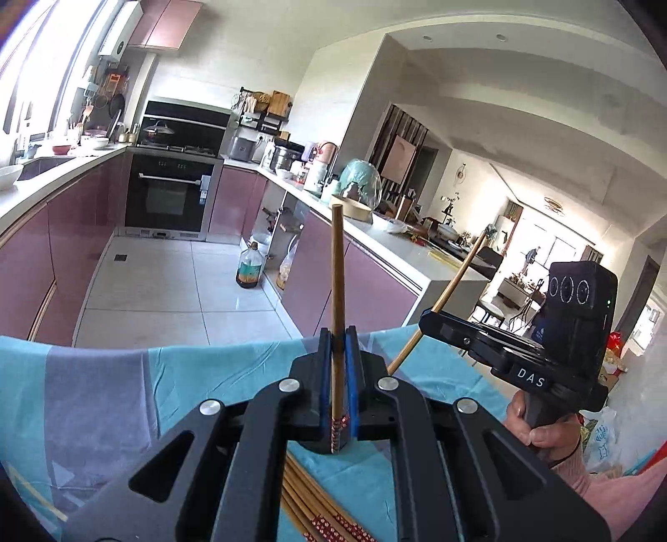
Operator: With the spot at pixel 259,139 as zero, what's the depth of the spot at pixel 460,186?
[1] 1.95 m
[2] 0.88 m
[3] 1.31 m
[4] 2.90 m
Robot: 1
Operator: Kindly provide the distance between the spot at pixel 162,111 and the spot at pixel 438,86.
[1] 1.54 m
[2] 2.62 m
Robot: 2
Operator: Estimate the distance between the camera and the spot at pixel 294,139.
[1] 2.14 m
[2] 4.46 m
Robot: 1
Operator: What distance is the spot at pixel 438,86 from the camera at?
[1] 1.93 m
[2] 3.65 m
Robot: 1
